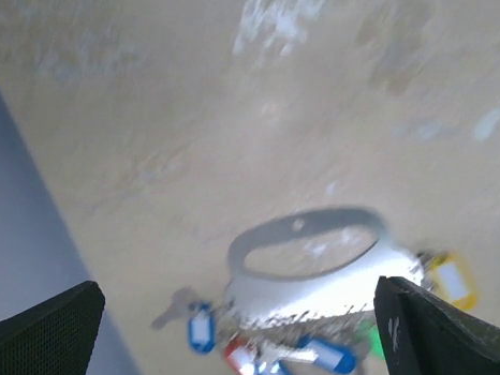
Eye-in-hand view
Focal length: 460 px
Q1. Is the blue-tagged key at pixel (x=336, y=358) left or right of the gripper, and by how much? A rough figure will do.
A1. Should be 6 centimetres right.

Q2. Camera view: the yellow tag at pixel (x=446, y=270) left or right of the gripper?
A2. Hmm, right.

Q3. How far should the end effector advance along its axis to be level with the blue-tagged key at pixel (x=336, y=358)? A rough figure will do.
A3. Approx. 7 centimetres.

